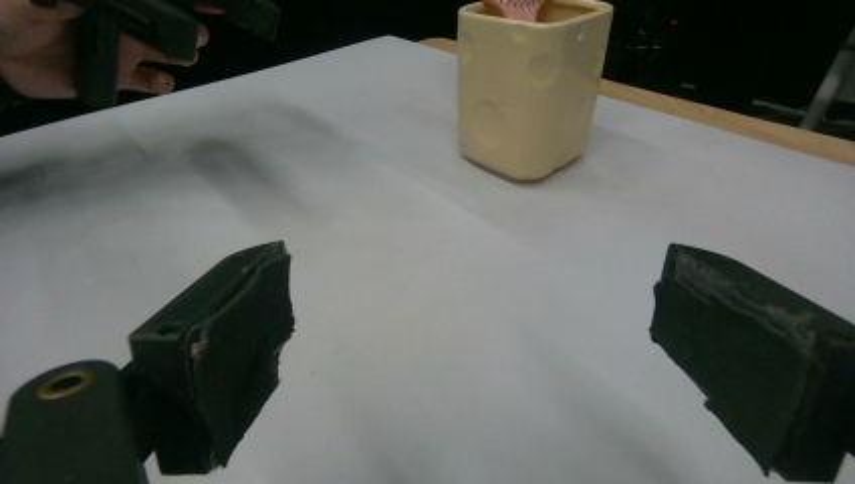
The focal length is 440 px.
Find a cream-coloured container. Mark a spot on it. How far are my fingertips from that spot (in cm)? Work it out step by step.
Where the fingertips would meet: pixel (461, 267), depth: about 11.2 cm
Cream-coloured container: pixel (529, 71), depth: about 26.5 cm
Forward = object depth - fingertip depth = 26.5 - 11.2 = 15.3 cm
Right of the fingertips: about 5.3 cm
Down from the fingertips: about -11.0 cm
Straight-line distance = sqrt(forward^2 + right^2 + down^2) = sqrt(15.3^2 + 5.3^2 + (-11.0)^2) = 19.6 cm
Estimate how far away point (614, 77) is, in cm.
171.0
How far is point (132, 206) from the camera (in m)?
0.32
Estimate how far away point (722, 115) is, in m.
0.44
